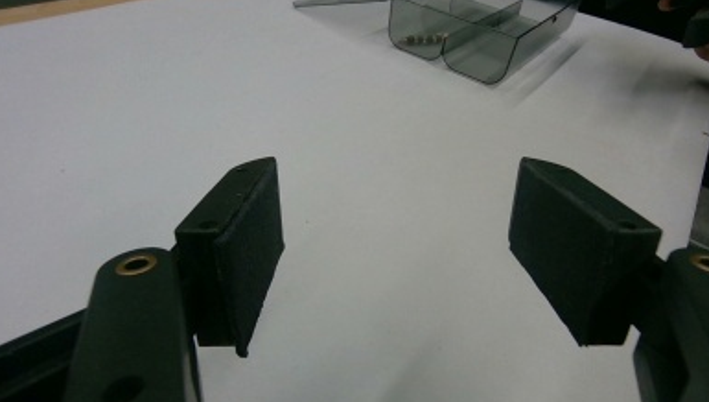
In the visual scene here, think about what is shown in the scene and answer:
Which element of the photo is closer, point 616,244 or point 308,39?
point 616,244

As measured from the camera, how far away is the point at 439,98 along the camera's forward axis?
0.32 meters

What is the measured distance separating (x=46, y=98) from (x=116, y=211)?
13.6 centimetres

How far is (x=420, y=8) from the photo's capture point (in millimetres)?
345

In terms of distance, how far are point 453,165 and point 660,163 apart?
0.16 meters

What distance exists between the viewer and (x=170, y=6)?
0.42 metres

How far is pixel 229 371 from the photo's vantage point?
0.15m

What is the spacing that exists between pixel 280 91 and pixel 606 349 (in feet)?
0.87

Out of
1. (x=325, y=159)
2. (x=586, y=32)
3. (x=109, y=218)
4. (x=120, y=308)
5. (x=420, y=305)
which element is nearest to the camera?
(x=120, y=308)

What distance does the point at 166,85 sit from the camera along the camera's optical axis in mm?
305

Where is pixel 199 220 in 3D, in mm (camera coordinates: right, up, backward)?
(-30, -4, -78)

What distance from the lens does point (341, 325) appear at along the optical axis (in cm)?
17.1

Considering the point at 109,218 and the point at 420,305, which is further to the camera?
the point at 109,218

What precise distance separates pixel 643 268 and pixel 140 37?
0.41m

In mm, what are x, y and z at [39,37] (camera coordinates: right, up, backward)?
(-266, 138, -347)

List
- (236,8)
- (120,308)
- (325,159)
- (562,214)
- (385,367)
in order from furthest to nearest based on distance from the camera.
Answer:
1. (236,8)
2. (325,159)
3. (385,367)
4. (562,214)
5. (120,308)

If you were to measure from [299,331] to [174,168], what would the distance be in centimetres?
13.0

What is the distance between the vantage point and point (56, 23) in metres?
0.37

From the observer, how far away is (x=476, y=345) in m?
0.17

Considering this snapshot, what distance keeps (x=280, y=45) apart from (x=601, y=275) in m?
0.36

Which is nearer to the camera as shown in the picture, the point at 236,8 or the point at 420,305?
the point at 420,305

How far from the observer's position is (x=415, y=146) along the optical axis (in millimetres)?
271

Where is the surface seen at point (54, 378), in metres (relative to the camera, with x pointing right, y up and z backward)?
(-0.047, -0.028, -0.064)
